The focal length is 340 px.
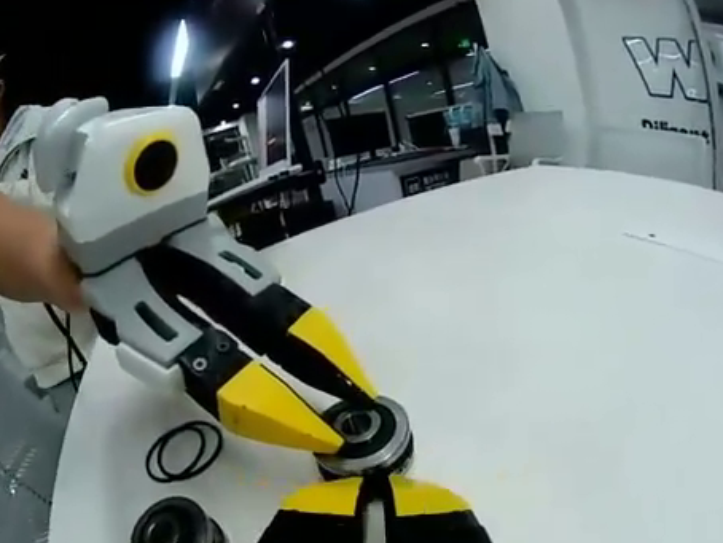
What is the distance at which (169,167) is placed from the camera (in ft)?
0.42

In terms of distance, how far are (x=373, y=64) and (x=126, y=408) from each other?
4.55 m

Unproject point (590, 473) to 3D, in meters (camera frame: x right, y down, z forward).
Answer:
(0.088, 0.073, 0.088)

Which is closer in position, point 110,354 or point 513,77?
point 110,354

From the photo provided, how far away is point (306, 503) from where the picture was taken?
0.07 meters

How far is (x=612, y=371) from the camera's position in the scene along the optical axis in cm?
13.3

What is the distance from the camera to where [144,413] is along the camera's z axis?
191 mm

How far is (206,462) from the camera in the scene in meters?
0.14

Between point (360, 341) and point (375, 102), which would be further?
point (375, 102)

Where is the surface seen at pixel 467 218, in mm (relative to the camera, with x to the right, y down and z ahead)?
(148, -77, 457)

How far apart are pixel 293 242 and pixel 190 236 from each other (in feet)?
1.28

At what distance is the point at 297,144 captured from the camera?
67.7 cm

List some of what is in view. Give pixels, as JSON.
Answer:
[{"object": "loose rings", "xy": [182, 451]}]

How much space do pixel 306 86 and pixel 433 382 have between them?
204.00 inches

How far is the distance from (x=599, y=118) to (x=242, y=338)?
8.293 feet

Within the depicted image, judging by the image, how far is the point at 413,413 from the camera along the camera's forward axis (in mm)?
148

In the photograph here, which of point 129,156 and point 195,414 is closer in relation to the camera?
point 129,156

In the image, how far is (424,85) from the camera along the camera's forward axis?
3.43 meters
